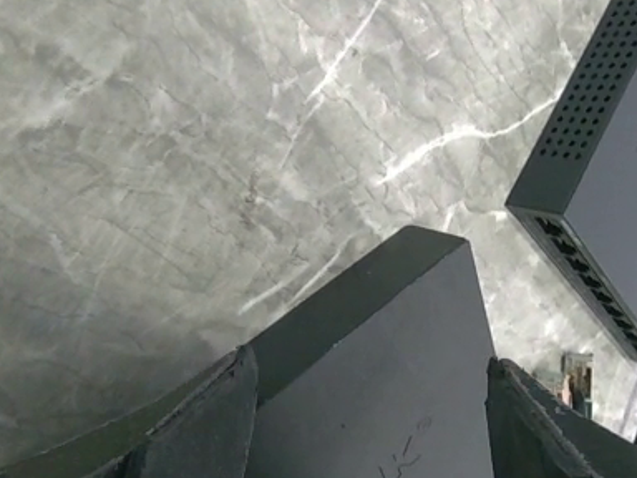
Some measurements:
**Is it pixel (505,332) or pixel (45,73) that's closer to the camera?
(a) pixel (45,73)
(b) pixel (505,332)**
(a) pixel (45,73)

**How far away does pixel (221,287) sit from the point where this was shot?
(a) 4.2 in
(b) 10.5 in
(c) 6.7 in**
(c) 6.7 in

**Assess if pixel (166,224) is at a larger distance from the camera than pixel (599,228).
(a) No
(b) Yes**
(a) No

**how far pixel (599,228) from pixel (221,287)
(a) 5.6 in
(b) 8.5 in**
(a) 5.6 in

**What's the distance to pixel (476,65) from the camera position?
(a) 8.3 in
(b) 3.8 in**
(a) 8.3 in

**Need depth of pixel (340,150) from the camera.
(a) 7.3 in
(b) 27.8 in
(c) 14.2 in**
(a) 7.3 in

